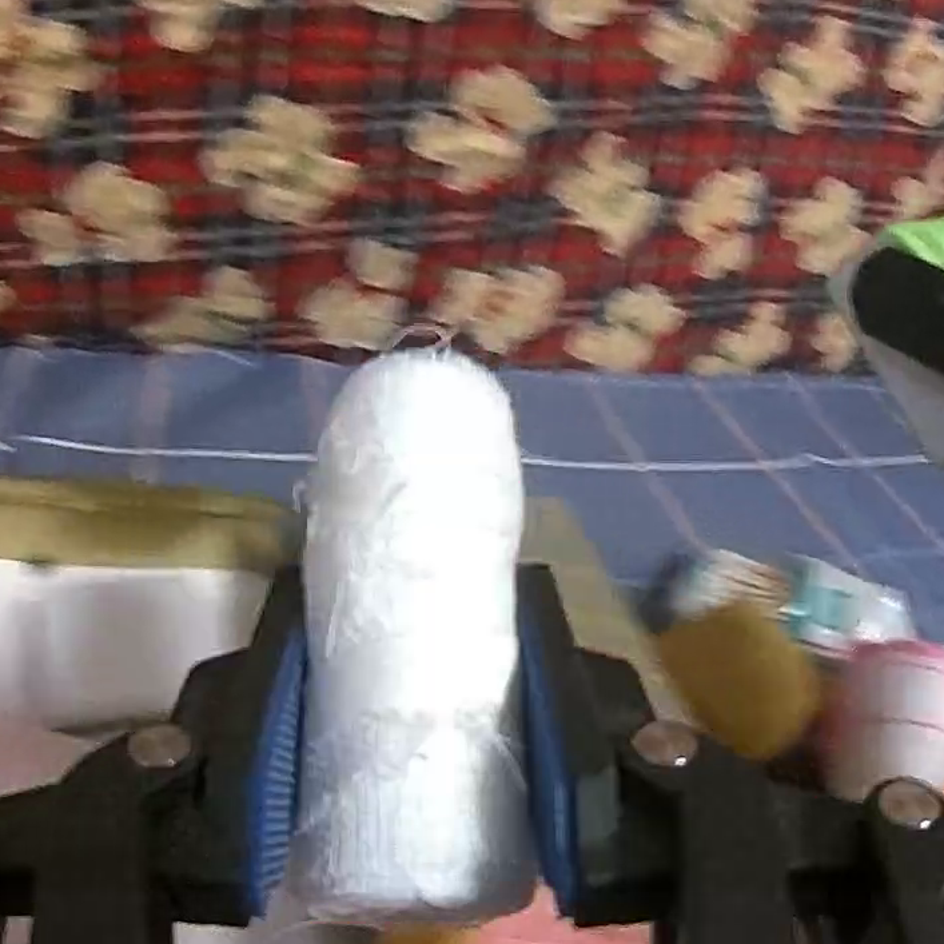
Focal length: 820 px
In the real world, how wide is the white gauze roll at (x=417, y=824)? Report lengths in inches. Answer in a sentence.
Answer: The span of the white gauze roll at (x=417, y=824) from edge to edge is 1 in.
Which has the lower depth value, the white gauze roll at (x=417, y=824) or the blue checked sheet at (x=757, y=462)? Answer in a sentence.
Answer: Between the white gauze roll at (x=417, y=824) and the blue checked sheet at (x=757, y=462), the one closer to the camera is the white gauze roll.
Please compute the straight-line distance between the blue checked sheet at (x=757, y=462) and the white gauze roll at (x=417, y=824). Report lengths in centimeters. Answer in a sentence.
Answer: The actual distance between the blue checked sheet at (x=757, y=462) and the white gauze roll at (x=417, y=824) is close to 44 cm.
